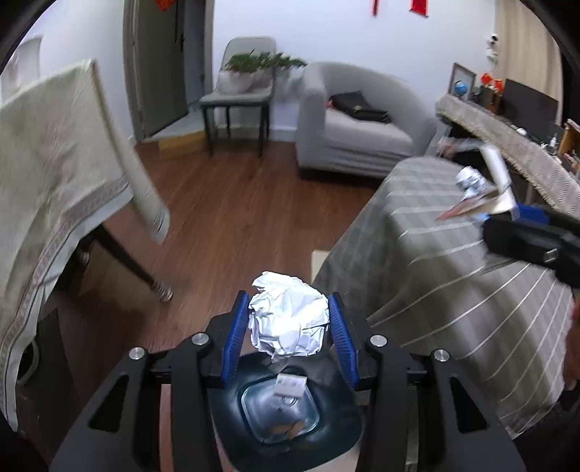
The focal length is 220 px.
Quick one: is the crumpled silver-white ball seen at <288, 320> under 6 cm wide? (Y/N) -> Y.
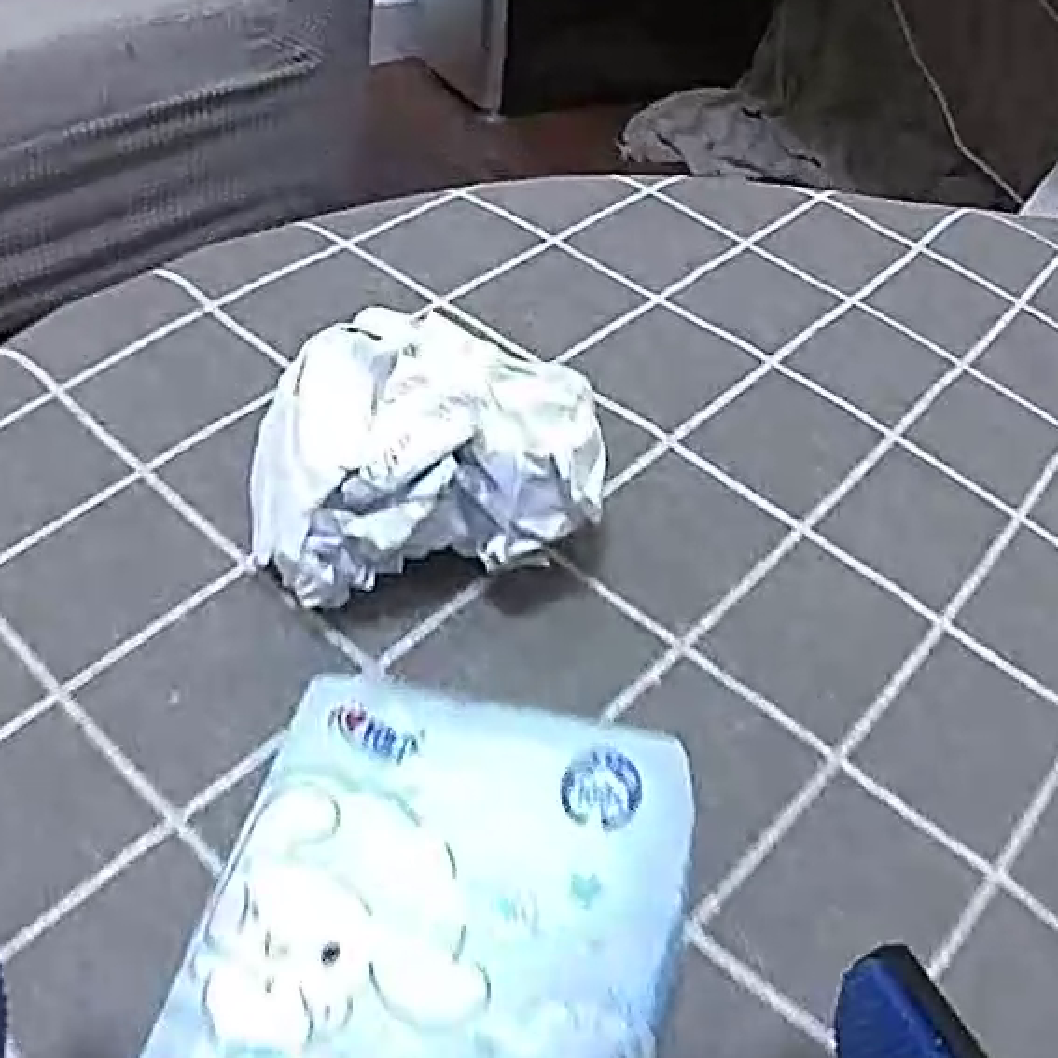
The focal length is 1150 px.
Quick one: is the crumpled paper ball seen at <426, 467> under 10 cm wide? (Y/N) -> Y.
